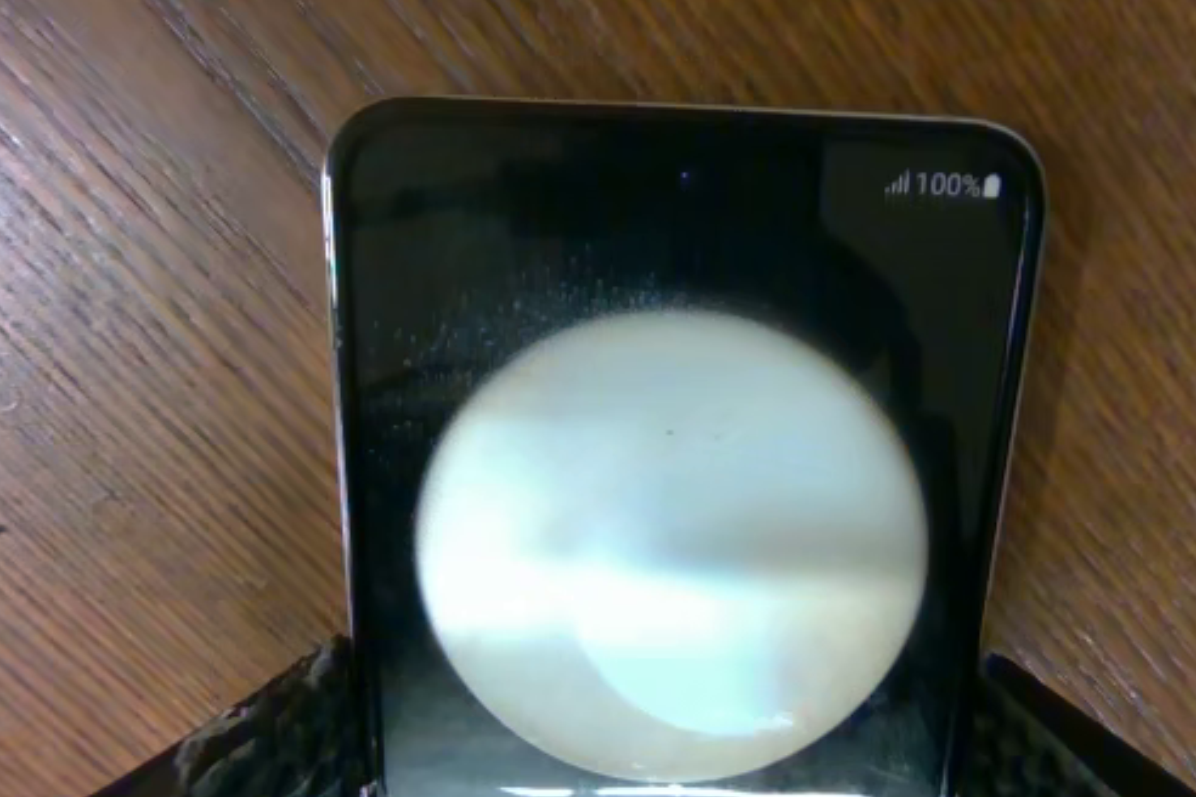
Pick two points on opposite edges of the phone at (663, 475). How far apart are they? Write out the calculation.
True span ≈ 7.4 cm
Opposite edges: (341, 475), (1005, 475)
Span in the image = 1005 - 341 = 664 px
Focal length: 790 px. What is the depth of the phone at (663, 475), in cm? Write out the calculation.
Distance from the camera = focal length × true span / span in the image = 790 × 7.4 / 664 = 8.8 cm
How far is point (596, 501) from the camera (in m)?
0.08
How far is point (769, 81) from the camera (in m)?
0.09
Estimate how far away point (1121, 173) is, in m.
0.09
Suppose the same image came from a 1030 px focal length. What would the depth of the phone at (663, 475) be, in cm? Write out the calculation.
Distance from the camera = focal length × true span / span in the image = 1030 × 7.4 / 664 = 11.5 cm
